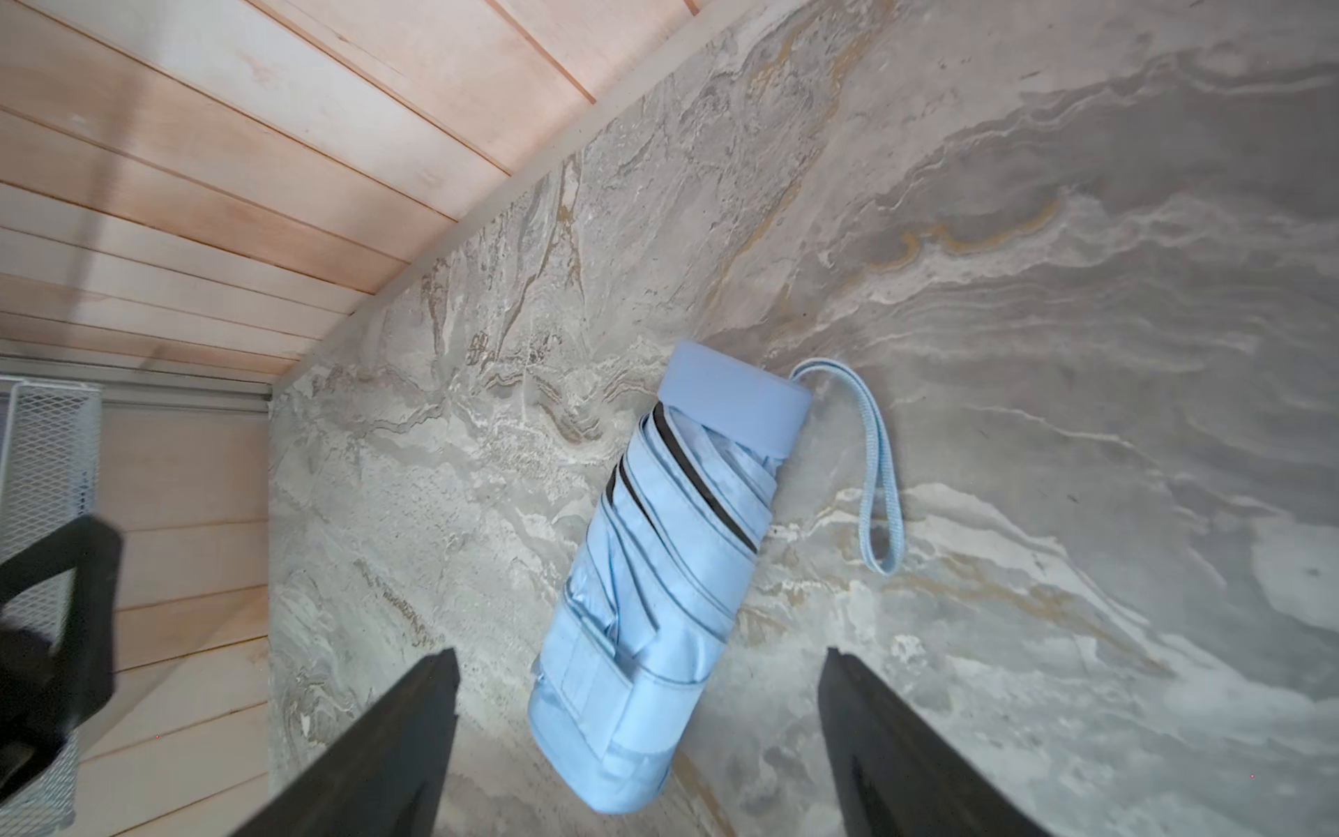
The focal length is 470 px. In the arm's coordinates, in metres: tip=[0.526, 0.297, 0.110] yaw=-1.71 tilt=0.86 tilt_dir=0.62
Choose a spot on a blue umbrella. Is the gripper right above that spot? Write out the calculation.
Blue umbrella: at (662, 568)
Spot straight below the gripper: (804, 593)
Gap right in the image ≈ -0.033 m
Gap up in the image ≈ 0.008 m
Image right, in the arm's axes = (cos(yaw), sin(yaw)) = (cos(-1.71), sin(-1.71)) = (-0.139, -0.990)
Image up, in the arm's axes = (-sin(yaw), cos(yaw)) = (0.990, -0.139)
Move = gap right · image right + gap up · image up = -0.033 · (-0.139, -0.990) + 0.008 · (0.990, -0.139) = (0.013, 0.032) m
Target = tip + move = (0.526, 0.297) + (0.013, 0.032) = (0.539, 0.329) m
Length of the move = √(0.013² + 0.032²) = 0.035 m
Lined up (within 0.02 m)? 0.035 ≥ 0.02, so no
